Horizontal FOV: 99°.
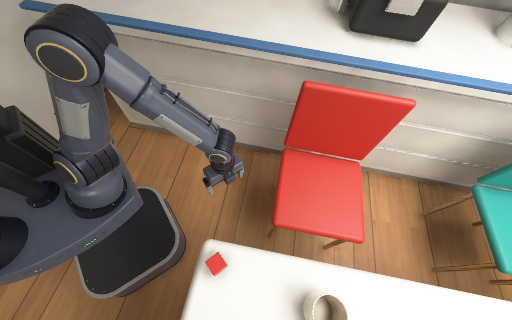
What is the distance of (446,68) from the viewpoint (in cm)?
91.7

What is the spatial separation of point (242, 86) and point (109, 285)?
3.862 ft

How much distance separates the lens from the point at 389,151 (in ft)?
4.666

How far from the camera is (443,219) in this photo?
5.152 feet

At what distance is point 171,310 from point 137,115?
4.210 feet

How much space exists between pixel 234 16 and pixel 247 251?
1.002m

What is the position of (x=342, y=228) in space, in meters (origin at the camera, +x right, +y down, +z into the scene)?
(0.399, 0.316, 1.010)

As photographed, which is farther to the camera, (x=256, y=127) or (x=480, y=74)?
(x=256, y=127)

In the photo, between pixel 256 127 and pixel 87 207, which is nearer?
pixel 87 207

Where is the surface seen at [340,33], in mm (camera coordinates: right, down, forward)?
(384, -574, 995)

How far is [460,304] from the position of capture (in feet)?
2.105

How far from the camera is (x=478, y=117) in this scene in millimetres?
1075

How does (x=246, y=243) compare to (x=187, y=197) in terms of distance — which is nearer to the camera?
(x=246, y=243)

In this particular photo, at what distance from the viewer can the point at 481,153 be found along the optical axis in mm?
1284

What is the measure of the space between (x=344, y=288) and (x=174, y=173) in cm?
132.4

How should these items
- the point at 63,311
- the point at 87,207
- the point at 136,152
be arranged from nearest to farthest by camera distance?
the point at 87,207 < the point at 63,311 < the point at 136,152

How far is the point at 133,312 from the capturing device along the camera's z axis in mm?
1193

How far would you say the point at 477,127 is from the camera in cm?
112.8

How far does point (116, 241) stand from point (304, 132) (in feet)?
3.635

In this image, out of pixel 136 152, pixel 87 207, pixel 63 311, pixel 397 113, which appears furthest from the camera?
pixel 136 152

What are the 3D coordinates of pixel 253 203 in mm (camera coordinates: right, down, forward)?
(-18, 305, 1538)

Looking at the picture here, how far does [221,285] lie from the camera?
0.626 metres

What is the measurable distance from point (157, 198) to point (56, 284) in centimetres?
73.6
